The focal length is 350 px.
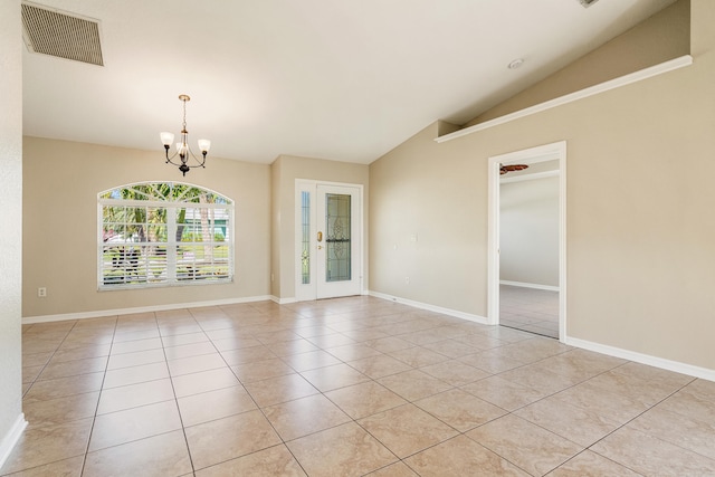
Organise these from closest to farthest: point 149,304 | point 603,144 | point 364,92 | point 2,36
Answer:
1. point 2,36
2. point 603,144
3. point 364,92
4. point 149,304

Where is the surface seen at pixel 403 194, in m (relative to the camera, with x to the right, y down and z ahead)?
(0.82, -0.77, 6.20)

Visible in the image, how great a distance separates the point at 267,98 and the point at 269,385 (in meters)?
3.38

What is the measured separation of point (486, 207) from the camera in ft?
15.6

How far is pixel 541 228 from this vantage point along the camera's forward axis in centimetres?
796

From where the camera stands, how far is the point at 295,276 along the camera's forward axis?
629 cm

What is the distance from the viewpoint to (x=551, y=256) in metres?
7.77

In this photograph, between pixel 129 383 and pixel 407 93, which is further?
pixel 407 93

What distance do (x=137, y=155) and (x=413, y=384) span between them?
5.33m

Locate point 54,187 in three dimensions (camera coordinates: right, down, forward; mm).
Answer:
(-4306, -730, 4973)

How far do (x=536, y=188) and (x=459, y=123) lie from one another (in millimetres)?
3512

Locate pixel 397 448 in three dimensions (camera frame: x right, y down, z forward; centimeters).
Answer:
(22, 119, 198)

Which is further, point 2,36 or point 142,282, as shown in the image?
point 142,282

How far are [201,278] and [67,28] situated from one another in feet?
12.9

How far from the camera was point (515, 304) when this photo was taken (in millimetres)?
6223

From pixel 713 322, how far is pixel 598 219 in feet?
4.07

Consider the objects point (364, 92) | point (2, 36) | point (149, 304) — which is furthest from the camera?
point (149, 304)

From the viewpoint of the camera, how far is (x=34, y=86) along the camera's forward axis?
378 centimetres

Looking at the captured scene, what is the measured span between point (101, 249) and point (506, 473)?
5894 mm

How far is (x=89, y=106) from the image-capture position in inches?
166

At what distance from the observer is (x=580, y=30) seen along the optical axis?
12.5 feet

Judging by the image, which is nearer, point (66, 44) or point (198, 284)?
point (66, 44)

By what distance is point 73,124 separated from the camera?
15.1 ft
